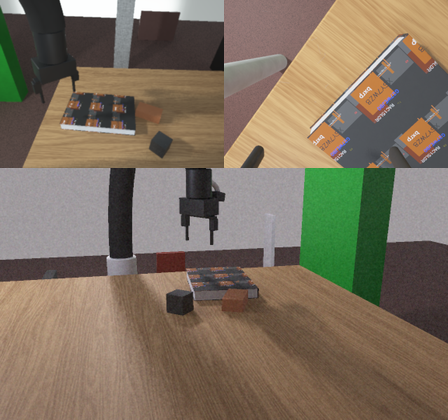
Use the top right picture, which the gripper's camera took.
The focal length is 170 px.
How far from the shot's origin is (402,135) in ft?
0.629

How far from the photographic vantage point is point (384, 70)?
0.575 ft

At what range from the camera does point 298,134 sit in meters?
0.215

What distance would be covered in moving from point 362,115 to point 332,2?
2.914ft

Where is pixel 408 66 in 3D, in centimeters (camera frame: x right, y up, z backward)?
(7.1, 1.8, -17.5)

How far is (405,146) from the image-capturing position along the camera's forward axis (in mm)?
195

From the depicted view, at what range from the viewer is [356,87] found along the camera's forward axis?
7.03 inches

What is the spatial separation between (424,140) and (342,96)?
10.0 centimetres

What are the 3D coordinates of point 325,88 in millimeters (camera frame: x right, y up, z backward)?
(-12, -5, -203)

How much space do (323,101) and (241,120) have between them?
1.058 metres

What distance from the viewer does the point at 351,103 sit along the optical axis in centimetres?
18.2

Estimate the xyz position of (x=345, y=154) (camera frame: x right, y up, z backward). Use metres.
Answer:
(0.010, -0.079, -0.195)

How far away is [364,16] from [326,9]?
0.831 meters

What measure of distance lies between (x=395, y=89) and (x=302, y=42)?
2.855 ft

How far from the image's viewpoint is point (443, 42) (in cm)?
19.5

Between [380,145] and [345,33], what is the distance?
0.423 feet

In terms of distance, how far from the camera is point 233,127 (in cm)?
108.0

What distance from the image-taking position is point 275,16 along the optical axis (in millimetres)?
944
